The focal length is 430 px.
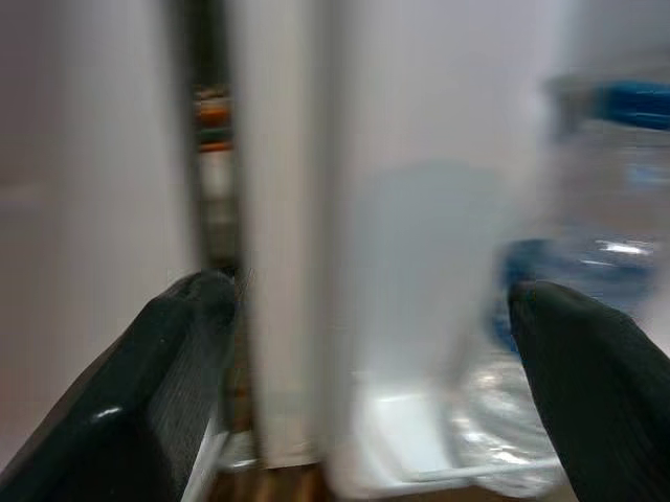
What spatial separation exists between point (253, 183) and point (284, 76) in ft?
0.188

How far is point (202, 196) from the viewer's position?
0.247 m

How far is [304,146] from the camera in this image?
220mm

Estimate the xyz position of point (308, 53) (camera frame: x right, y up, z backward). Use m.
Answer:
(-0.014, 0.094, -0.202)

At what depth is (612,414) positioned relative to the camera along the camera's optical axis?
0.065 m

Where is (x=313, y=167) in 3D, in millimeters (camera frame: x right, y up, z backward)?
(-13, 44, -223)

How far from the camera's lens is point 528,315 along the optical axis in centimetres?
9.3

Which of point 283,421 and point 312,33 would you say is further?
point 283,421

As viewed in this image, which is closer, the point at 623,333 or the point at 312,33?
the point at 623,333

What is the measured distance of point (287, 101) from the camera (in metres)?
0.212

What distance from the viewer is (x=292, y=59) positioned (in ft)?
0.668

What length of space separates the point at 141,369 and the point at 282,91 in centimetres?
17.7

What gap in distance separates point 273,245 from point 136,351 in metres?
0.183

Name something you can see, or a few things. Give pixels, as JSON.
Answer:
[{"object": "bottle", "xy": [616, 268]}]

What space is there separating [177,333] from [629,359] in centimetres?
7.0

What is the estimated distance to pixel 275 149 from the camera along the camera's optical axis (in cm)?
22.2

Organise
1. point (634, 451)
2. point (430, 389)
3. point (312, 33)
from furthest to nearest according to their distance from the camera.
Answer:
point (430, 389) > point (312, 33) > point (634, 451)

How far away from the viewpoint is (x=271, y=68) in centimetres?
20.6
